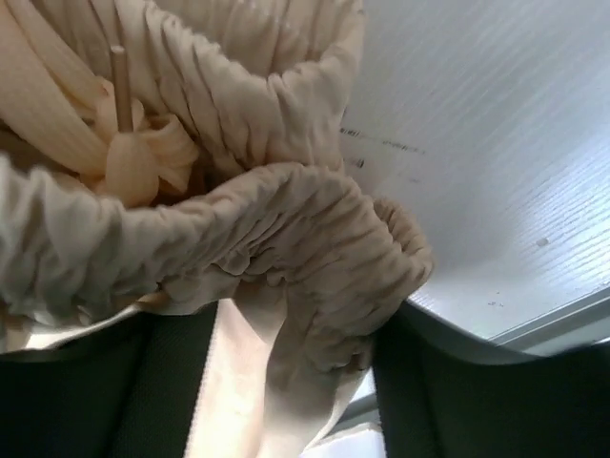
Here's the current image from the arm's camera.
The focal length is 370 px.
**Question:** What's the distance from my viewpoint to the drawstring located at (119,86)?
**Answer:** The drawstring located at (119,86) is at a depth of 7.4 centimetres.

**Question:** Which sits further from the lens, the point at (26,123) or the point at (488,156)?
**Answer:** Checking the point at (488,156) against the point at (26,123), the farther from the camera turns out to be the point at (488,156).

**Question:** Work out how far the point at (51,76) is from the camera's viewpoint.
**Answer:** The point at (51,76) sits 7.3 centimetres from the camera.

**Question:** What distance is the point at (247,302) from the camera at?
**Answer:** The point at (247,302) appears at a camera distance of 11.4 centimetres.

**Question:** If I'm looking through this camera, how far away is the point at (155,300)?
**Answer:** The point at (155,300) has a depth from the camera of 8.8 centimetres.

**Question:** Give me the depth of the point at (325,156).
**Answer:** In this image, the depth of the point at (325,156) is roughly 8.6 centimetres.

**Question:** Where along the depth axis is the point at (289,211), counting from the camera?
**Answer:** The point at (289,211) lies at roughly 8.4 centimetres from the camera.

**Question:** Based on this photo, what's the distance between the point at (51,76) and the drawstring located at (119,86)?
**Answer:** A straight line from the point at (51,76) to the drawstring located at (119,86) would be 1.3 centimetres long.

